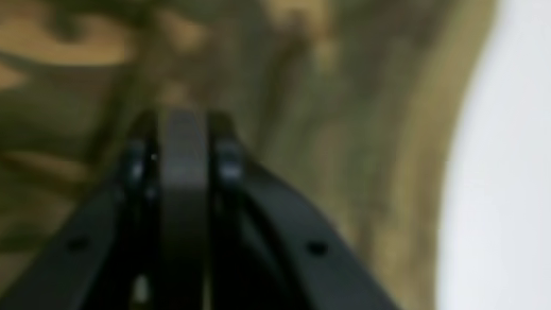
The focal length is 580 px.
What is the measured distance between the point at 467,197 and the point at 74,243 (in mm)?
148

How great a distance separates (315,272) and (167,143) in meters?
0.037

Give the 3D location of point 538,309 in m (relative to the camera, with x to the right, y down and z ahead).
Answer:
(0.087, 0.052, 0.204)

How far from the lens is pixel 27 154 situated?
0.174 metres

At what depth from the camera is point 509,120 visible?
198mm

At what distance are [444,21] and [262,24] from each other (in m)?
0.057

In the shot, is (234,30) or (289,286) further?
(234,30)

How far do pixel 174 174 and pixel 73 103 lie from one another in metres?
0.093

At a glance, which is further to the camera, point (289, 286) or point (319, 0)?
point (319, 0)

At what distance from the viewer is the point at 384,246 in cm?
19.0

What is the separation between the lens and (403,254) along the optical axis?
0.193 m

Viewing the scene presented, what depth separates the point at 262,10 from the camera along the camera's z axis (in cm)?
17.9

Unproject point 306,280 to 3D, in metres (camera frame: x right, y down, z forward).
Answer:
(0.004, 0.016, 0.075)

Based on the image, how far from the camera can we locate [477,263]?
200 millimetres

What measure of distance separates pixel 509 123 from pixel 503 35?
0.027m

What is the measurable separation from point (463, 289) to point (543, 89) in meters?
0.068

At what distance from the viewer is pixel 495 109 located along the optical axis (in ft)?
0.646

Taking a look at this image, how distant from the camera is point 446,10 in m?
0.192

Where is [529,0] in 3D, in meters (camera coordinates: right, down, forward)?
(0.076, -0.047, 0.195)

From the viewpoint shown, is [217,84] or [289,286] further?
[217,84]

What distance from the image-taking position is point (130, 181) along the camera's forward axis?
95 millimetres
